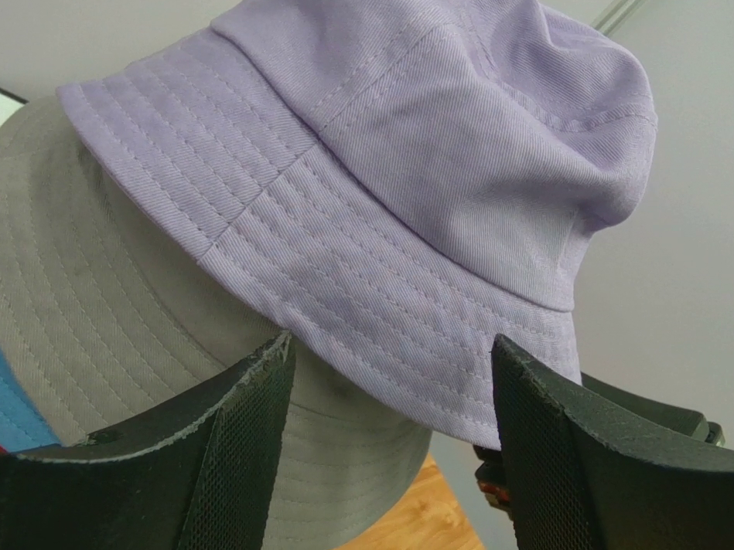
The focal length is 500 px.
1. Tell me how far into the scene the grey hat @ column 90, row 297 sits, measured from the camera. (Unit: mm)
Maybe 171 mm.
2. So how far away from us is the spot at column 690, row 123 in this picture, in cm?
It's about 75.2 cm away.
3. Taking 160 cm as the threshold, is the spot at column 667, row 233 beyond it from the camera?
nope
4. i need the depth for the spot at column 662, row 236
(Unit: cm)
Looks like 76.1 cm.
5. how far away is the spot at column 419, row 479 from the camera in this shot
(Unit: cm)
Roughly 87.0 cm.
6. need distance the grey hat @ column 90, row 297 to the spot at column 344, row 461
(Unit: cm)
Roughly 10.5 cm.
